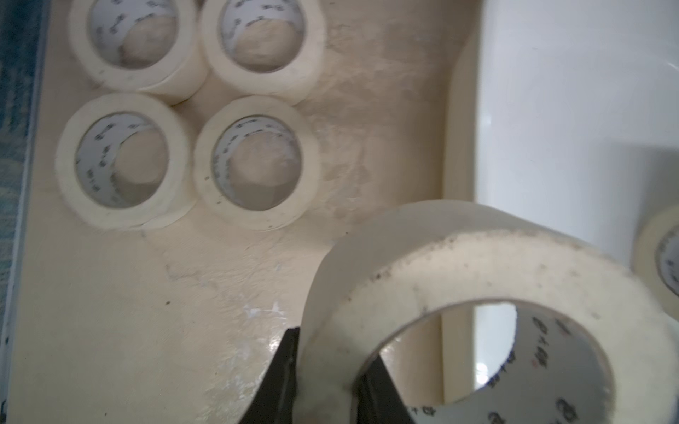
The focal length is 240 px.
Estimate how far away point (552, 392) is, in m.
0.086
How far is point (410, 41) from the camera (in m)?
0.258
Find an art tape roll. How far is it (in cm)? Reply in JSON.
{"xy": [102, 21], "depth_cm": 22.7}
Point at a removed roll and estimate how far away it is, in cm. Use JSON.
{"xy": [253, 115], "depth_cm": 21.5}
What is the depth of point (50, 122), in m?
0.241
